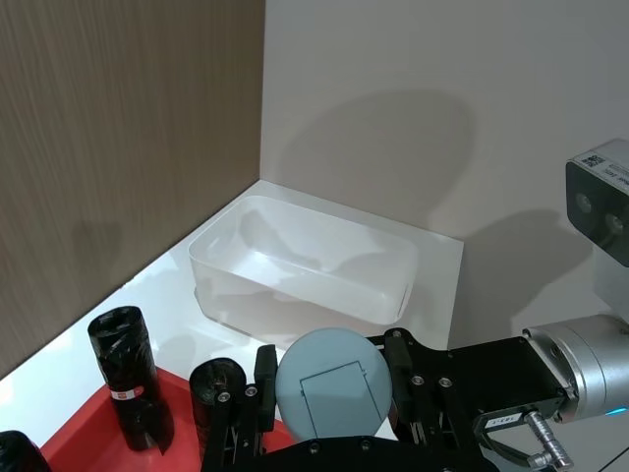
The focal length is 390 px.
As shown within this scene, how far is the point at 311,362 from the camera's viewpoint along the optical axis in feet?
0.56

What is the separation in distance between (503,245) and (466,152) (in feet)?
0.69

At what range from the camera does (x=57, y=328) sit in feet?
1.70

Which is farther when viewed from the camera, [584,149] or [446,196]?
[446,196]

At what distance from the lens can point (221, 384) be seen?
30.9 cm

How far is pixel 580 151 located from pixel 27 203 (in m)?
0.80

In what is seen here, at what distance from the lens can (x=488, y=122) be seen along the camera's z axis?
0.68m

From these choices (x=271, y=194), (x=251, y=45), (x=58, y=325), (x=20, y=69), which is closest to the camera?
(x=20, y=69)

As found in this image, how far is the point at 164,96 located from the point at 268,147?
0.34 meters

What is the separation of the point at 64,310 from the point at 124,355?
0.25 meters

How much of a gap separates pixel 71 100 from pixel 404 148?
1.830 feet

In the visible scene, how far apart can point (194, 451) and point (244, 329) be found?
0.17 metres

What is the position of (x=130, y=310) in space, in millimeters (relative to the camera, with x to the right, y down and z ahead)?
(-175, 76, 363)

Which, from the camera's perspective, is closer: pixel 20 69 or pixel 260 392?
pixel 260 392

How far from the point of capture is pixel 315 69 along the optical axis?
2.474ft

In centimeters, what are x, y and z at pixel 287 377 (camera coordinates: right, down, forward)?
(-1.2, 6.4, 16.8)

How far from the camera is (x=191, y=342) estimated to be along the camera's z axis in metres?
0.54

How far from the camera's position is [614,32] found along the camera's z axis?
1.824ft

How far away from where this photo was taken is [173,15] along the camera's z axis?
0.53 m

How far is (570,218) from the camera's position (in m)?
0.20

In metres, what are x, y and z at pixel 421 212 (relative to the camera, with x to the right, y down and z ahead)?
(0.221, -0.036, 0.815)

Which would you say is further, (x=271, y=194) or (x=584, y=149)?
(x=271, y=194)

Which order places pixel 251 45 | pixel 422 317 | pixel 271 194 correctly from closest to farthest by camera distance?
pixel 422 317
pixel 251 45
pixel 271 194
